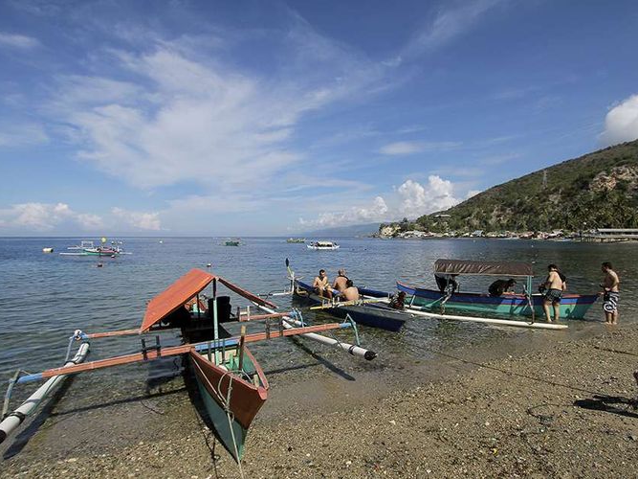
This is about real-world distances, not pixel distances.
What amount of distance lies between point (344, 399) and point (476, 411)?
128 inches

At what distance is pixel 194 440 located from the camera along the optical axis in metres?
7.97

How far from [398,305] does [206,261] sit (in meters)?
60.6

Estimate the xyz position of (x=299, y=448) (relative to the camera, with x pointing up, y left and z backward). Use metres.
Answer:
(-4.20, 0.38, -7.40)

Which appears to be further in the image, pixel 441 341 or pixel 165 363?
pixel 441 341

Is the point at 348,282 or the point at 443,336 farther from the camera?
the point at 348,282

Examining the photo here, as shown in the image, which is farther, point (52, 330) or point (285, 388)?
point (52, 330)

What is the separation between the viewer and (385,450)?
7.16m

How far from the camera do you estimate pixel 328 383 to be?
10883 millimetres

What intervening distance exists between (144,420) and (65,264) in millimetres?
60440

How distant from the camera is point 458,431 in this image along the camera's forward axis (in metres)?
7.71

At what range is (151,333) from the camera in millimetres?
16735

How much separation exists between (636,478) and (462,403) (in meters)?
3.51

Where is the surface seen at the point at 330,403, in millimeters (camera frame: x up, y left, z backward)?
(-4263, -304, -9538)

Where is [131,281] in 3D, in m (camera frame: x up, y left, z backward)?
(-4.40, 19.60, -38.86)

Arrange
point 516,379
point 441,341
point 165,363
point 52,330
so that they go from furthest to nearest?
point 52,330 → point 441,341 → point 165,363 → point 516,379

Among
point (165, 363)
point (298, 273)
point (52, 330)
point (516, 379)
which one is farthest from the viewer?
point (298, 273)

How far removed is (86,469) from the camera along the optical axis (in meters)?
7.15

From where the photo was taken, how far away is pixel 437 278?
21.1m

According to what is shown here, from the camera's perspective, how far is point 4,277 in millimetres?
42568

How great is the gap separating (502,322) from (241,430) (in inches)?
573

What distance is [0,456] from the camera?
25.5 ft

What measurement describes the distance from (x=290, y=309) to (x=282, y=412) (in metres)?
13.7
